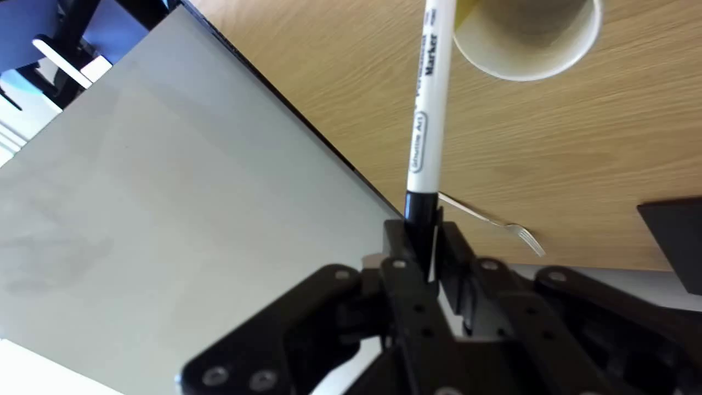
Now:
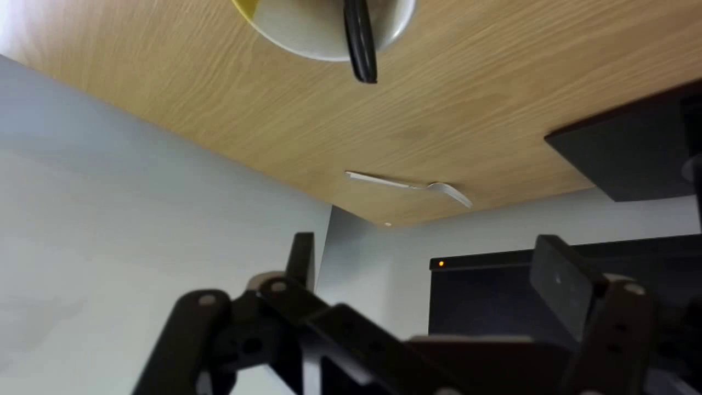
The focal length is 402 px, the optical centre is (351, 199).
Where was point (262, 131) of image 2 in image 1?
[378, 134]
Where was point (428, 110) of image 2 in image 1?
[536, 152]
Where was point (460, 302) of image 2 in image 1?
hidden
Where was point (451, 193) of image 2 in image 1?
[526, 239]
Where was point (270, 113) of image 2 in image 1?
[394, 119]
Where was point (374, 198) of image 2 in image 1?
hidden
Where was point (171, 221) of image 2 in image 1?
[265, 191]
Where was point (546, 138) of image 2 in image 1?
[639, 207]
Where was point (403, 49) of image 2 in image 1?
[537, 93]
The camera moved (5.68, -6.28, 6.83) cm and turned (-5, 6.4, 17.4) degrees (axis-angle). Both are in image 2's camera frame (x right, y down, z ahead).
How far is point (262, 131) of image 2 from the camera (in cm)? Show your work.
Match in image 1: (378, 134)
Lens distortion: small
Without the rotation = (378, 134) rotated by (5, -6.4, -17.4) degrees = (307, 99)
Parallax in x = 307 − 262 = 45 px
Pixels from centre = 307 − 351 = -44 px
Depth = (focal length × move right − pixels from centre × move ahead) / parallax = (402 × 5.68 − (-44) × 6.83) / 45 = (2283.36 − (-300.52)) / 45 = 2583.88 / 45 = 57.4 cm
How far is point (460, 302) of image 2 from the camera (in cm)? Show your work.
Match in image 1: hidden, so can't triangulate
Depth ≈ 50.1 cm
